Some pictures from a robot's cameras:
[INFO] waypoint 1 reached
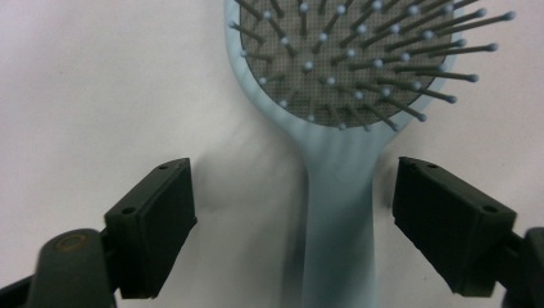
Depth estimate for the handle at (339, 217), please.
3.2 inches

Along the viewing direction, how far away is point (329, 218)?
3.3 inches

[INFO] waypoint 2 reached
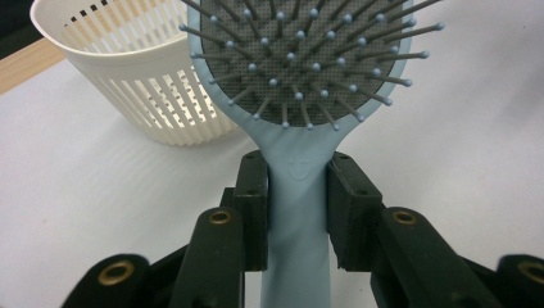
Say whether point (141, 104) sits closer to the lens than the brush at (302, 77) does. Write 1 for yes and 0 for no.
0

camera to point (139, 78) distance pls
5.9 inches

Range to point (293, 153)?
3.4 inches

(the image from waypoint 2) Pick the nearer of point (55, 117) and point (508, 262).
point (508, 262)

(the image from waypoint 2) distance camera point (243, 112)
3.3 inches

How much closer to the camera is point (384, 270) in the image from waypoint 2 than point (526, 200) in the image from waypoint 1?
1.5 inches

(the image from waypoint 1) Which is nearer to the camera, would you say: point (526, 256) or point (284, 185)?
point (526, 256)

